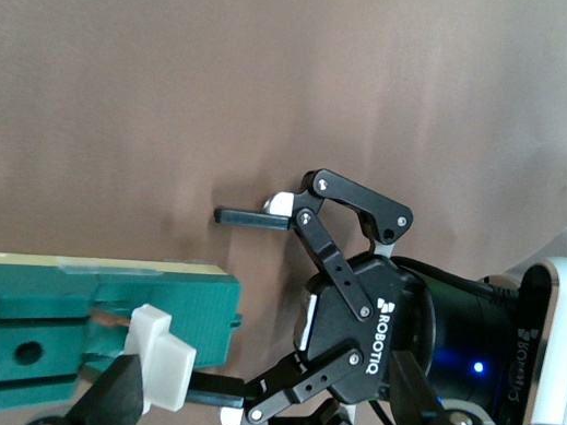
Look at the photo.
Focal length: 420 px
How far does the surface at x=443, y=86 lie from the point of view of this shot? A rough figure will do. Reply in plain English. The surface at x=443, y=86 is at a depth of 309 mm.
does the surface at x=0, y=262 sit closer to the lens than the surface at x=459, y=365 does
(yes/no) yes
The surface at x=243, y=422 is less than 100 mm from camera, true? (yes/no) no
Find the depth of the surface at x=541, y=132. A rough figure will do. Reply in plain English. Looking through the camera, the surface at x=541, y=132 is about 402 mm away.
What is the true 3D distance from the surface at x=243, y=422 to the surface at x=562, y=299? A rough figure will do. Reply in plain English. The distance separating the surface at x=243, y=422 and the surface at x=562, y=299 is roughly 152 mm.
Tell me the distance from the viewpoint to the surface at x=56, y=44. A rough figure will do. Reply in plain English. The surface at x=56, y=44 appears at a camera distance of 170 mm.
What's the length of the vector from the surface at x=459, y=365 to the surface at x=443, y=86? A rough figure will do. Reply in plain English. Measured point to point, the surface at x=459, y=365 and the surface at x=443, y=86 are 201 mm apart.
